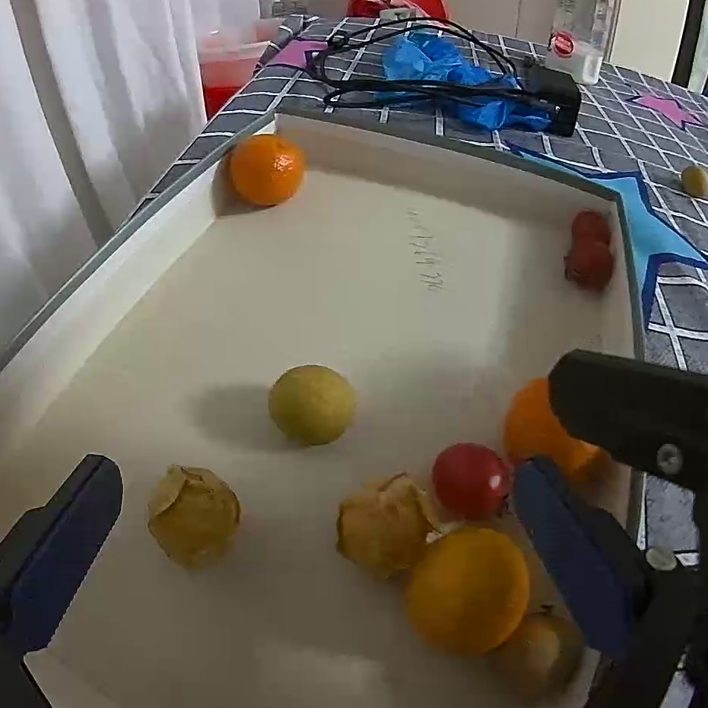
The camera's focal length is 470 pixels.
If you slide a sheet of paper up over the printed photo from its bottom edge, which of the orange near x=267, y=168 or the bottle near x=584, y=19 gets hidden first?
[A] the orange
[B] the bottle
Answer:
[A]
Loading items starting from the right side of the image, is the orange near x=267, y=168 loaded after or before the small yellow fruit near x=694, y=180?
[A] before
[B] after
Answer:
[B]
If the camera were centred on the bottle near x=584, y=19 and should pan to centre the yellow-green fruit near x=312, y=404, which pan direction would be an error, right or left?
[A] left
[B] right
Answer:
[B]
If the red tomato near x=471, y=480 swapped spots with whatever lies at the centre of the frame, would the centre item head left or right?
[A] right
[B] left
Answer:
[A]
